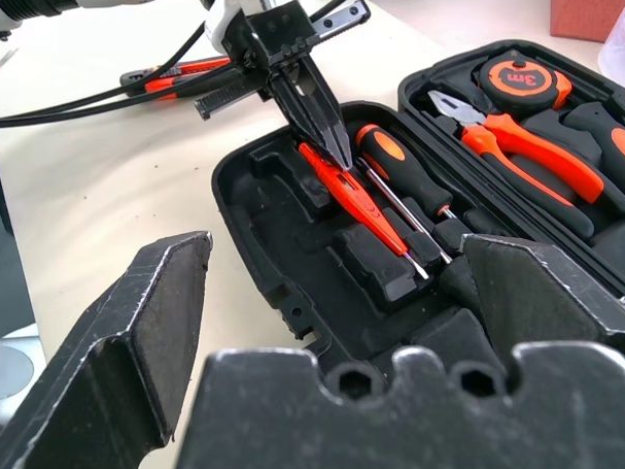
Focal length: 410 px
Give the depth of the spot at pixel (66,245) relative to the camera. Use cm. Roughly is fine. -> About 26 centimeters.
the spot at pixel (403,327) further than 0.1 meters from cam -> Yes
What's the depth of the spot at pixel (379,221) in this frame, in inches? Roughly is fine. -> That's 9 inches.
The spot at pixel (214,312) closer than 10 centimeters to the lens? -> No
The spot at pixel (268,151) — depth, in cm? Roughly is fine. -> Close to 27 centimeters.
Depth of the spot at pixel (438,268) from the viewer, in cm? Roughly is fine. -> Somewhere near 22 centimeters.
